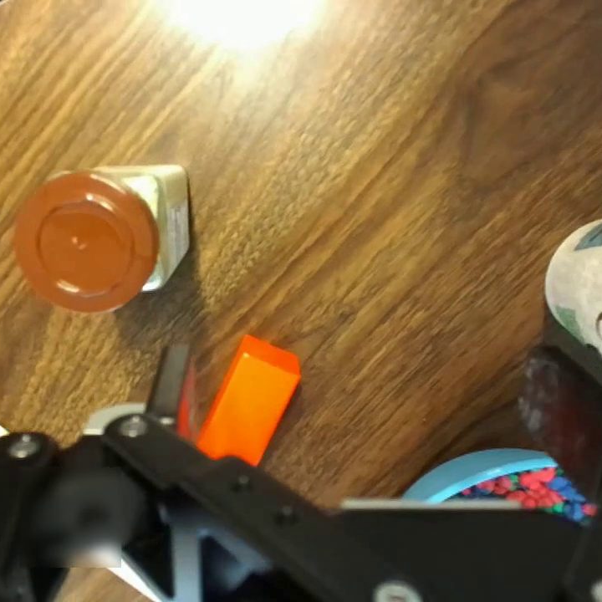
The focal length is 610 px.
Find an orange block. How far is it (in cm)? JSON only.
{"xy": [260, 381], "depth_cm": 27.9}
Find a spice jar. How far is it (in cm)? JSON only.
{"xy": [100, 228], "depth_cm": 18.9}
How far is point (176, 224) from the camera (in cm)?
24.6
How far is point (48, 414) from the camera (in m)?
0.323
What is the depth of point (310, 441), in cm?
32.3
